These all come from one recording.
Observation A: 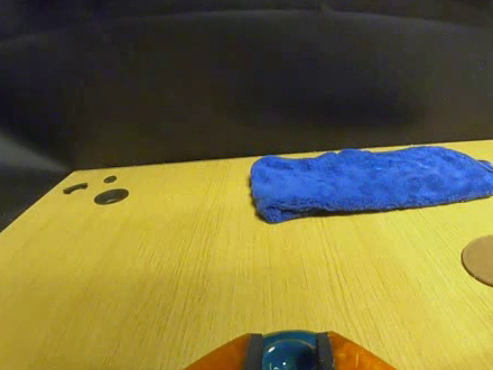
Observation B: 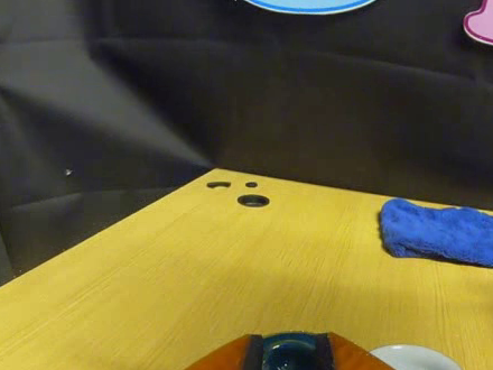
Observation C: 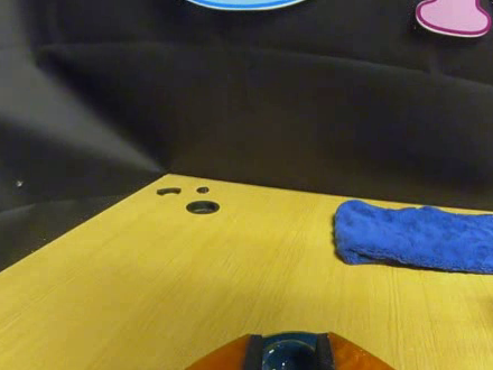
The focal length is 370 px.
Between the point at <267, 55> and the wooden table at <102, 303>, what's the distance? 44.9 centimeters
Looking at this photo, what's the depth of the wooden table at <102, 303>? 32.9 centimeters or so.
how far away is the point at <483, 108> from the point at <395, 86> About 15.5 centimeters.
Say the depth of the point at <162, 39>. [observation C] It's roughly 53.9 centimeters from the lens.
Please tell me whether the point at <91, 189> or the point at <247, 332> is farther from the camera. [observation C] The farther one is the point at <91, 189>.
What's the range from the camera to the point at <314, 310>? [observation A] I'd estimate 26.1 centimeters.
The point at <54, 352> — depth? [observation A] Depth: 22.3 centimeters.
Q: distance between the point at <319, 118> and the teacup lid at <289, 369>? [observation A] That's roughly 49.8 centimeters.
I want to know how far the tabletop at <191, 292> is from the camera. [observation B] Its depth is about 35.6 centimeters.
